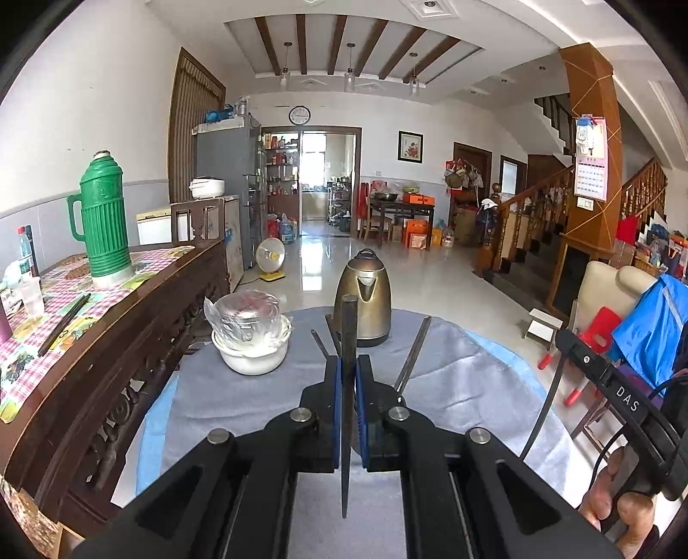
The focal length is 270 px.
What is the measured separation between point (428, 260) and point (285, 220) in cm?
241.3

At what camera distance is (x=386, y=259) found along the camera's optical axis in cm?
356.1

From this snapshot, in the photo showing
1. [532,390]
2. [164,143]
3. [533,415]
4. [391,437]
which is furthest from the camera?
[164,143]

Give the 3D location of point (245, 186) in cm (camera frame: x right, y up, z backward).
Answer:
(-111.8, 121.9, -266.8)

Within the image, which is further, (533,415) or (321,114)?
(321,114)

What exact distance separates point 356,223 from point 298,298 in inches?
105.36

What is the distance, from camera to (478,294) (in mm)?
2614

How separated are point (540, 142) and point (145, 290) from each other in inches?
235.18

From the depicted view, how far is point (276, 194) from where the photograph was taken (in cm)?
431.0

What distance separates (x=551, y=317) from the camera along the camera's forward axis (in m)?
1.68

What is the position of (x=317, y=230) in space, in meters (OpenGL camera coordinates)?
(-0.504, 1.192, -4.823)

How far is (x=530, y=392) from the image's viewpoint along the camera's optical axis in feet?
1.62

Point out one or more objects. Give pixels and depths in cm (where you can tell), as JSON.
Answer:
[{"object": "green thermos", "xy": [103, 224]}, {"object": "dark wooden sideboard", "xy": [142, 310], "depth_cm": 40.6}, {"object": "grey tablecloth", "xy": [452, 387], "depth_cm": 54.8}, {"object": "dark chopstick", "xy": [348, 327]}, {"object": "brass kettle", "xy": [365, 297], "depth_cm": 65.9}]

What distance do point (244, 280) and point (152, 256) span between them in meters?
2.12

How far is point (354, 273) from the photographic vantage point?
2.299 ft

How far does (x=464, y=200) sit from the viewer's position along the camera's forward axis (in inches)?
179.42

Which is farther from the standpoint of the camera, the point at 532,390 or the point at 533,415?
the point at 532,390

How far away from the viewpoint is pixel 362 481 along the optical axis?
347 mm
